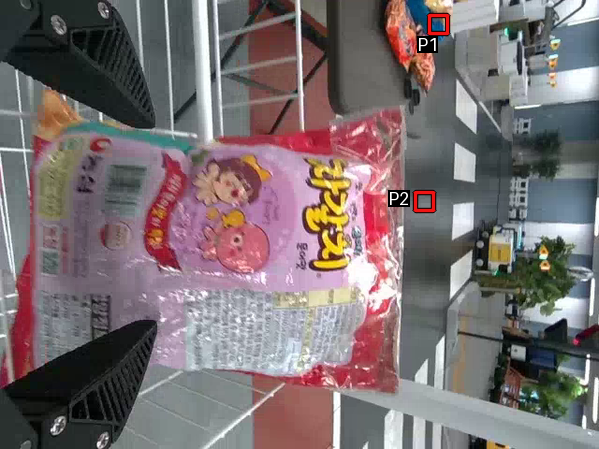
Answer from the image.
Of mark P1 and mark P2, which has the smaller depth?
I'd say mark P1.

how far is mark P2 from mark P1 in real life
They're about 10.4 ft apart.

